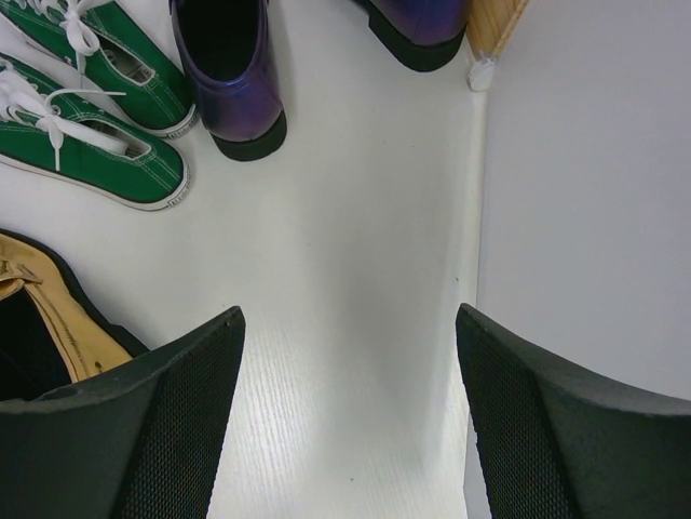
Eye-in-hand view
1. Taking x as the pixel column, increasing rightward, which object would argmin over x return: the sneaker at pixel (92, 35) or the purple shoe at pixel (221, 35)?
the sneaker
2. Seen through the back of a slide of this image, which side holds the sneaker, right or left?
right
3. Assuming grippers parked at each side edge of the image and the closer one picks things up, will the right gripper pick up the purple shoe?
no
